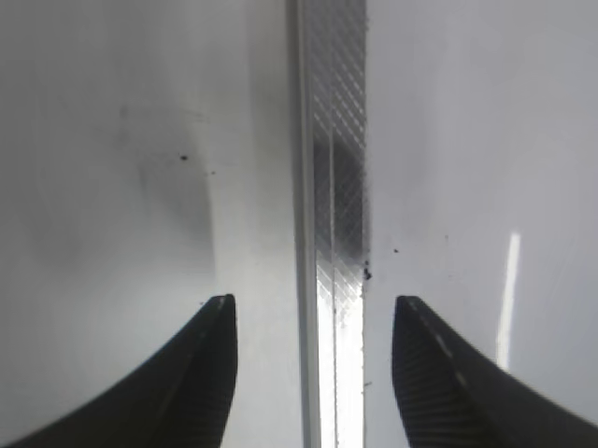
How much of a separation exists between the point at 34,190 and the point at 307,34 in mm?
88

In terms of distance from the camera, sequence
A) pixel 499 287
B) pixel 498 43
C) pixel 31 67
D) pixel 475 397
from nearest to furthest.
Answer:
pixel 475 397
pixel 31 67
pixel 498 43
pixel 499 287

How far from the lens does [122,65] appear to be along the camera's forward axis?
12.5 centimetres

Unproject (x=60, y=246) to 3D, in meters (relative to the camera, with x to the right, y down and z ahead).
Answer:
(-0.069, 0.011, 0.133)

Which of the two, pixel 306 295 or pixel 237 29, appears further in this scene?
pixel 306 295

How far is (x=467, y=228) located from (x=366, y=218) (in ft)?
0.118

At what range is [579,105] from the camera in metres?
0.152

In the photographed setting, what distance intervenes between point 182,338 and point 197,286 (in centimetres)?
5.2

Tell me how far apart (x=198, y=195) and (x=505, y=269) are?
10.9 centimetres

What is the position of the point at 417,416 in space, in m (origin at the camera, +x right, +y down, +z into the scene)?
(0.025, 0.045, 0.100)

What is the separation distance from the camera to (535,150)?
0.153m

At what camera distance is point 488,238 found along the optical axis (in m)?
0.158

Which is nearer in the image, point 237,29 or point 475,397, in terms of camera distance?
point 475,397

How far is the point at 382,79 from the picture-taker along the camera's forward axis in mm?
136

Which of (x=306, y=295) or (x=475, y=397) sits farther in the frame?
(x=306, y=295)

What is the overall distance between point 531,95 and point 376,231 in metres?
0.065

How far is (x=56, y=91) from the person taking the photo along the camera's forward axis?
0.404ft

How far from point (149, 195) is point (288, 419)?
0.093 meters

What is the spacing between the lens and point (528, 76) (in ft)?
0.477

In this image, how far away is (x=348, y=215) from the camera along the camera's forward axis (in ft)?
0.479

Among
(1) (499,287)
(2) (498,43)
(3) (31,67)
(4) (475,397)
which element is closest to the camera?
(4) (475,397)

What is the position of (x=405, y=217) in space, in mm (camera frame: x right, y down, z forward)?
(35, 3, 150)

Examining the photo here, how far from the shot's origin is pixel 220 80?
131mm
